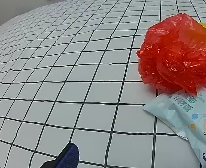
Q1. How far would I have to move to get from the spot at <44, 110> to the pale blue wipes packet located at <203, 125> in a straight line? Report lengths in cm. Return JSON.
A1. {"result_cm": 19.9}

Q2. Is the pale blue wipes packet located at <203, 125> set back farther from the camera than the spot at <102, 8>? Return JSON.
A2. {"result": false}

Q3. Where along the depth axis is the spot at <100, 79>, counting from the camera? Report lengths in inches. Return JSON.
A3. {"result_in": 9.5}

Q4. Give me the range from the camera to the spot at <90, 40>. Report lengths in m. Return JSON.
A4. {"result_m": 0.334}

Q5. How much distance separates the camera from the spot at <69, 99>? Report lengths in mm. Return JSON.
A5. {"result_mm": 228}

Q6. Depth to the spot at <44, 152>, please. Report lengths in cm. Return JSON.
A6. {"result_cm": 17.9}

